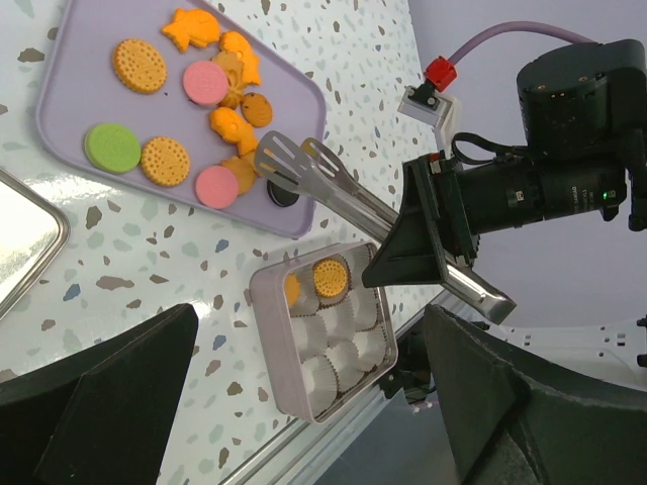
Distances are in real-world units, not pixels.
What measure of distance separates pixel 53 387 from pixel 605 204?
12.96 inches

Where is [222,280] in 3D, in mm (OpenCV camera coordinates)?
(-116, 38, 427)

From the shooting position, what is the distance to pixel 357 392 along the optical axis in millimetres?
496

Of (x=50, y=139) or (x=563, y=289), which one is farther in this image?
(x=563, y=289)

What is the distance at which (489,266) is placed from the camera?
86.3 centimetres

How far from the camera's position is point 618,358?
1.404 feet

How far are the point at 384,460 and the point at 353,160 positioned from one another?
18.41 inches

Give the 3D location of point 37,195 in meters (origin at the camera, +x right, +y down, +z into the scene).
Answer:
(-0.230, -0.040, 0.306)

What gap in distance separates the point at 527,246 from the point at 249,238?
1.971ft

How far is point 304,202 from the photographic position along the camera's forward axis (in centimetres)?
51.9

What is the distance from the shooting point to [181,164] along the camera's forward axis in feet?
1.265

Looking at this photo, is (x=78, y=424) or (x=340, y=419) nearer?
(x=78, y=424)

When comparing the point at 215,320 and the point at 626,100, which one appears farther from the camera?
the point at 215,320

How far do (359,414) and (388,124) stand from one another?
0.478 metres

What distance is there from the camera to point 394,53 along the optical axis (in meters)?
0.722

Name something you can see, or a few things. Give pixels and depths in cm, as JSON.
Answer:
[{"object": "tin", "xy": [265, 333], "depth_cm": 45.0}, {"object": "tray", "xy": [63, 101], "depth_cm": 32.4}]

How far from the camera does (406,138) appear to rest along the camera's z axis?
2.402 feet

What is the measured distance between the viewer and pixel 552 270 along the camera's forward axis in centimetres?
77.8
